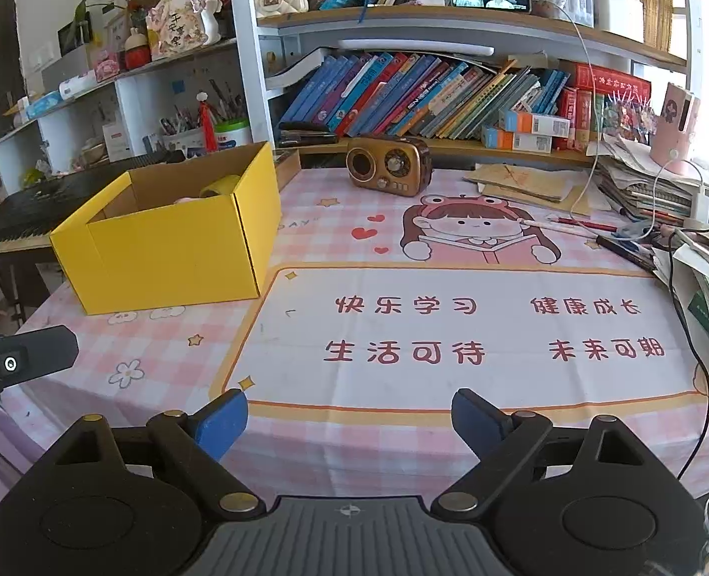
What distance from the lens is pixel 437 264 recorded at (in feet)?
1.378

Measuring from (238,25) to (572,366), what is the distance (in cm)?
78.1

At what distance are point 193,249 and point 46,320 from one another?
11.04 inches

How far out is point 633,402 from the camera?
0.238 meters

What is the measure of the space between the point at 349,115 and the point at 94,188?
63.8cm

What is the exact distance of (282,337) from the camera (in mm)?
337

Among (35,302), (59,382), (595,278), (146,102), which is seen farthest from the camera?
(35,302)

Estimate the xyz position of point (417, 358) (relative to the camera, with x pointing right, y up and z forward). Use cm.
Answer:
(5.2, -5.9, 30.5)

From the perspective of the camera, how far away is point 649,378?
0.254 metres

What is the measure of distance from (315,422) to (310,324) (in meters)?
0.111

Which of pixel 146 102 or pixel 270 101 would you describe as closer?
pixel 270 101

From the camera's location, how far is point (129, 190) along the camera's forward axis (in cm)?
49.3

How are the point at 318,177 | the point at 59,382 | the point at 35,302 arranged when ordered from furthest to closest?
the point at 35,302
the point at 318,177
the point at 59,382

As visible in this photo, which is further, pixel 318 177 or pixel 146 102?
pixel 146 102

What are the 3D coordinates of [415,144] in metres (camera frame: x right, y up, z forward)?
(0.093, 0.218, 0.534)

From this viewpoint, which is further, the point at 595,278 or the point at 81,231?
the point at 595,278

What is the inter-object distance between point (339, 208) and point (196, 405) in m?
0.373

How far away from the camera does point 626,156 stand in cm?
51.3

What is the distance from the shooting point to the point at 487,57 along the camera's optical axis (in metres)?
0.664

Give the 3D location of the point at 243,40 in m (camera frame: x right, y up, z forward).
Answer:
(-0.216, 0.494, 0.599)

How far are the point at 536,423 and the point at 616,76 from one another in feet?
2.994

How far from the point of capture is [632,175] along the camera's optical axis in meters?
0.489

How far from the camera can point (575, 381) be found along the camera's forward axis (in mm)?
266
